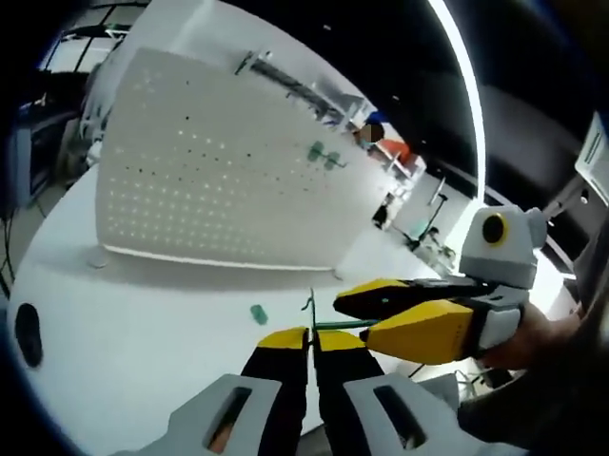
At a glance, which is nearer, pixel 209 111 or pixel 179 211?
pixel 209 111

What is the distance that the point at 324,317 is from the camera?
0.459m

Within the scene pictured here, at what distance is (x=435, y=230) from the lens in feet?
13.721

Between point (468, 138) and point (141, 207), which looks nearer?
point (141, 207)

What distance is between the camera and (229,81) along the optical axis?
0.233m

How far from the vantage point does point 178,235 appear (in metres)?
0.341

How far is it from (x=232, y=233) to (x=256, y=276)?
0.128m

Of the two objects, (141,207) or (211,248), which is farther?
(211,248)

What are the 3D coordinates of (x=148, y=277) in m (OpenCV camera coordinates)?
(-0.299, 0.087, 0.287)

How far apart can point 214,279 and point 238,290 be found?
0.184ft

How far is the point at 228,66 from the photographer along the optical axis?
69.93 inches

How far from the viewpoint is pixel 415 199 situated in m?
4.727

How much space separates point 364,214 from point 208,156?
18.71 inches

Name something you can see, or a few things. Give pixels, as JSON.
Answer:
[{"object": "hook", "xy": [311, 303]}, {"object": "table", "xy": [142, 313]}]

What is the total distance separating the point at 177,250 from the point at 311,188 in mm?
324

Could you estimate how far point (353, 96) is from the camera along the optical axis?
8.400 feet

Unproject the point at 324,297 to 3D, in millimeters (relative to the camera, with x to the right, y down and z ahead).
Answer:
(44, 181, 534)

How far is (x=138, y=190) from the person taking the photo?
0.250 metres
